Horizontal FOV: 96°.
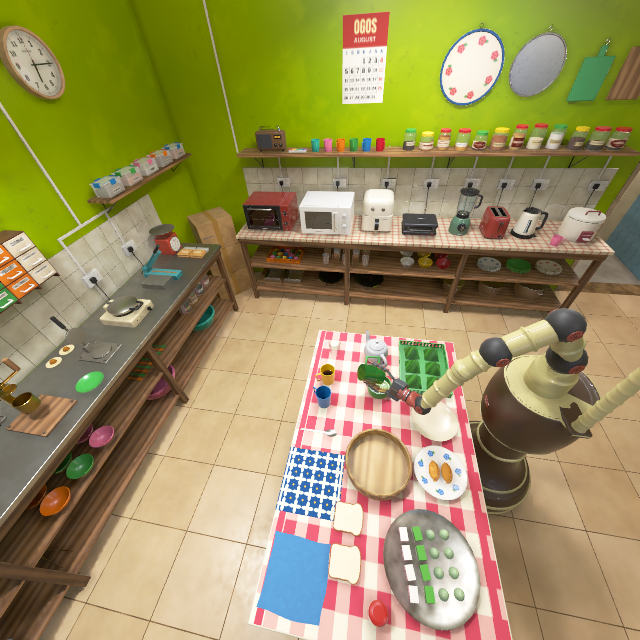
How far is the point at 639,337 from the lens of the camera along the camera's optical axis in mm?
2668

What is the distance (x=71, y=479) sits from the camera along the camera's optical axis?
1.599 m

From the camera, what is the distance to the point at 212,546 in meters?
1.717

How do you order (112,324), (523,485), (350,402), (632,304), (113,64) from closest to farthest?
(350,402) → (523,485) → (112,324) → (113,64) → (632,304)

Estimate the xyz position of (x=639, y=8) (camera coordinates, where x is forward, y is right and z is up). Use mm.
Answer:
(1773, 1961, 1912)

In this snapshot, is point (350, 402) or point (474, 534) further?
point (350, 402)

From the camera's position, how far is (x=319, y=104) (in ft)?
7.837

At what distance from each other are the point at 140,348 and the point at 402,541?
1.752 meters

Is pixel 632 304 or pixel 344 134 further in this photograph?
pixel 632 304

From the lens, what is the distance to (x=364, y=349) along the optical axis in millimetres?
1666

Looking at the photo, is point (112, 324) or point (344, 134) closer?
point (112, 324)

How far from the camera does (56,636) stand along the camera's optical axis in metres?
1.484

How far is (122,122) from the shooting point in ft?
7.131

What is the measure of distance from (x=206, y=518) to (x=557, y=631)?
6.356 feet

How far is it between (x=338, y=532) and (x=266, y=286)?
2.562 metres

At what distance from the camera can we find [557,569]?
5.146 ft

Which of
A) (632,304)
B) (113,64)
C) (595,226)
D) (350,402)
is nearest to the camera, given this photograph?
(350,402)

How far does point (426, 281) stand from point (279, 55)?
7.867 ft

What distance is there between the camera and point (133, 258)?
2.378 metres

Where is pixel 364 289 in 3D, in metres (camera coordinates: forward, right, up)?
(3.151, 0.485, 0.333)

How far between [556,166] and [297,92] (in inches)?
87.74

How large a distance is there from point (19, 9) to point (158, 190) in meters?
1.177

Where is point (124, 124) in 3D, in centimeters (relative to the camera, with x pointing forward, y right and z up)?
(219.2, -148.3, 148.3)
